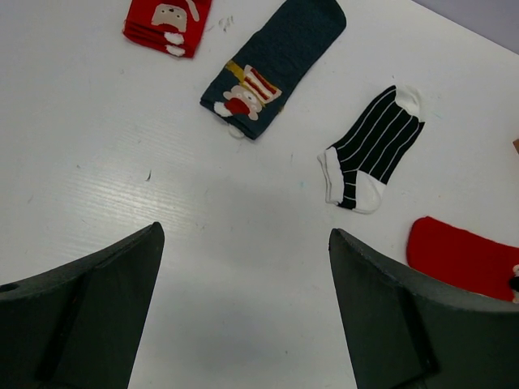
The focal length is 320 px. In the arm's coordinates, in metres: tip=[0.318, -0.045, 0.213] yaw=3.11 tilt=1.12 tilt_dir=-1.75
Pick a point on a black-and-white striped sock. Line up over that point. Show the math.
Black-and-white striped sock: at (373, 146)
Going straight down, the gripper lands at: (197, 252)
Error right in the picture ≈ 0.216 m
Error up in the picture ≈ 0.140 m
Picture right, in the arm's axes = (cos(yaw), sin(yaw)) = (cos(3.11), sin(3.11)) = (-1.000, 0.032)
Picture up, in the arm's axes = (-sin(yaw), cos(yaw)) = (-0.032, -1.000)
Move = error right · picture right + error up · picture up = 0.216 · (-1.000, 0.032) + 0.140 · (-0.032, -1.000) = (-0.220, -0.133) m
New position = tip + move = (0.318, -0.045) + (-0.220, -0.133) = (0.098, -0.178) m
Distance to move = √((-0.220)² + (-0.133)²) = 0.257 m
Already lined up (within 0.02 m)? 0.257 ≥ 0.02, so no
